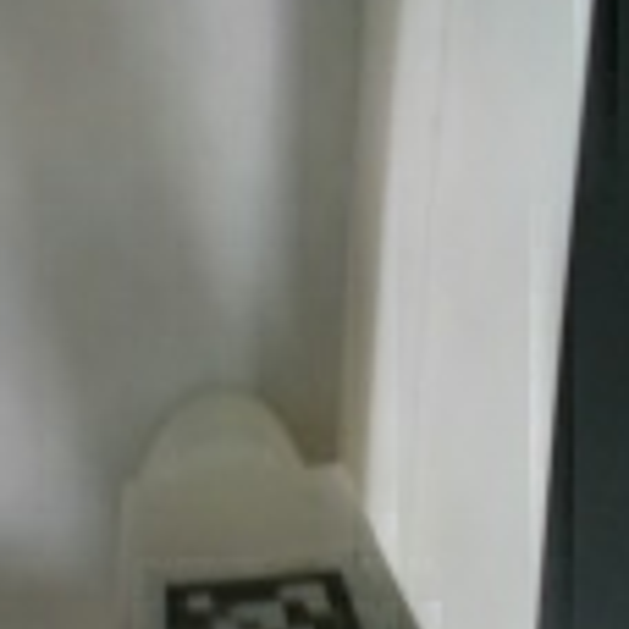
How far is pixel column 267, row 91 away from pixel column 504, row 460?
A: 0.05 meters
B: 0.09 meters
A
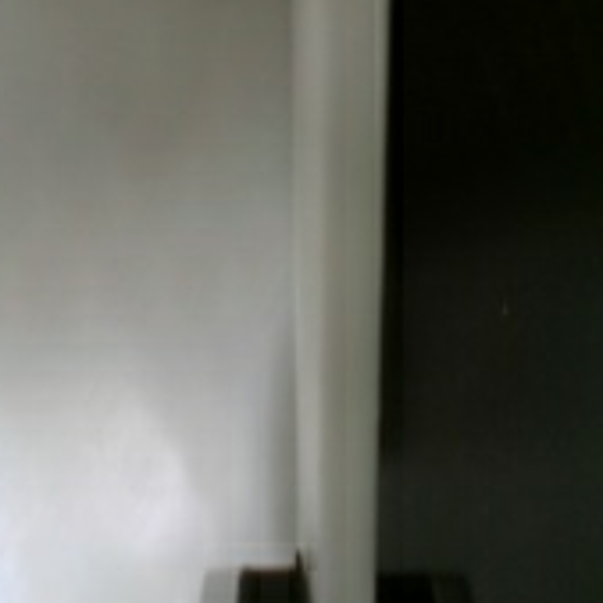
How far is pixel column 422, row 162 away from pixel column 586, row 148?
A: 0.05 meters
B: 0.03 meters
B
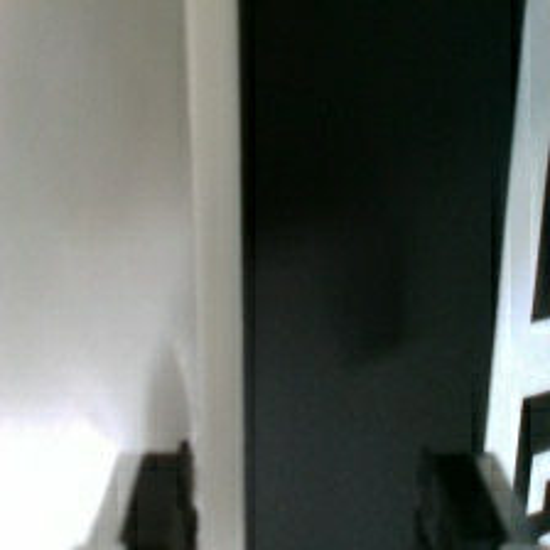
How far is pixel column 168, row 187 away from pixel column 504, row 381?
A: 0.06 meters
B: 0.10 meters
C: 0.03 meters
B
